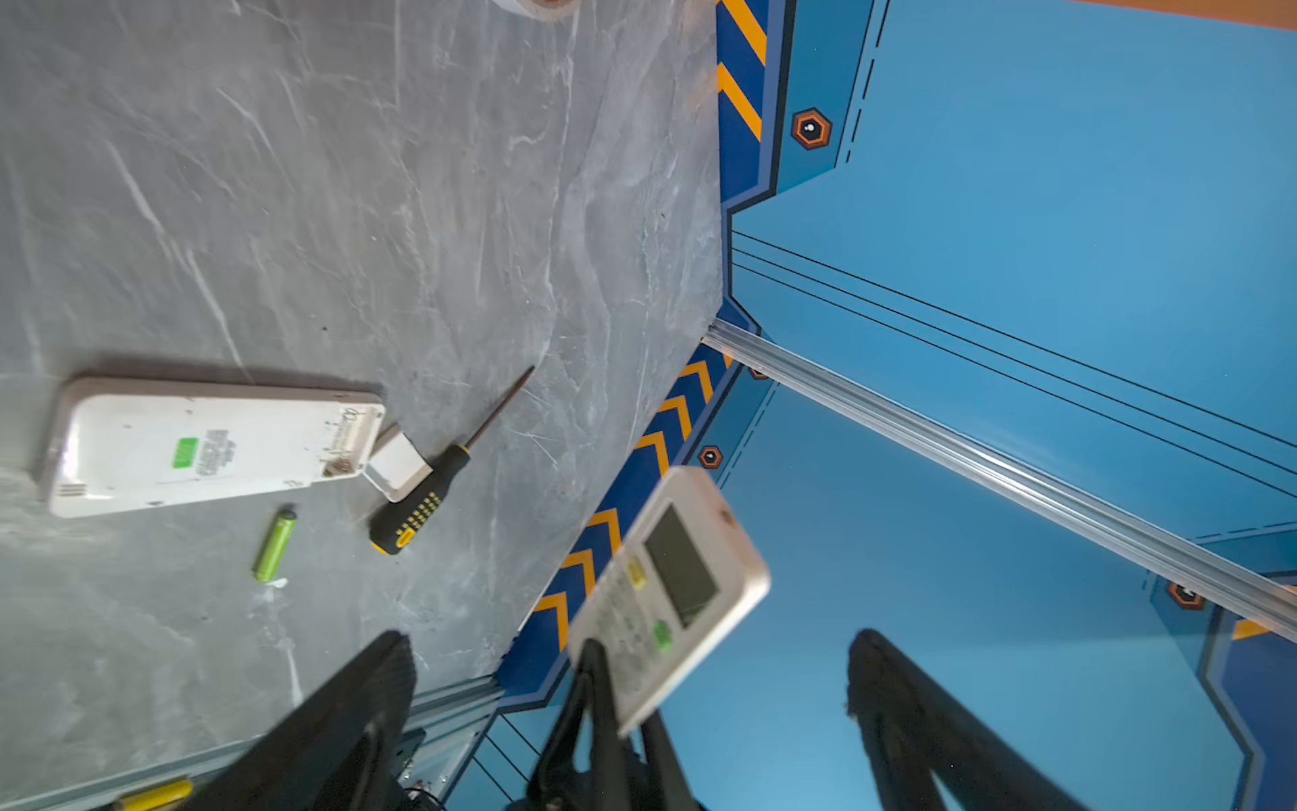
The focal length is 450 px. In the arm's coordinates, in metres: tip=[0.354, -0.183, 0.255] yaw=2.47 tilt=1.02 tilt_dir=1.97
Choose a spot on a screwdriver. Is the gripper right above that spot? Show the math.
Screwdriver: pixel (427, 491)
Spot straight below the gripper: (125, 250)
Gap right in the image: about 0.038 m
Gap up in the image: about -0.219 m
Image right, in the arm's axes = (cos(yaw), sin(yaw)) = (cos(2.47), sin(2.47)) = (-0.783, 0.622)
Image up, in the arm's axes = (-sin(yaw), cos(yaw)) = (-0.622, -0.783)
Move = gap right * image right + gap up * image up = 0.038 * (-0.783, 0.622) + (-0.219) * (-0.622, -0.783) = (0.106, 0.195) m
New position = tip + move = (0.354, -0.183) + (0.106, 0.195) = (0.460, 0.012) m
Length of the move = sqrt(0.106^2 + 0.195^2) = 0.222 m
Lined up (within 0.02 m)? 0.222 >= 0.02, so no
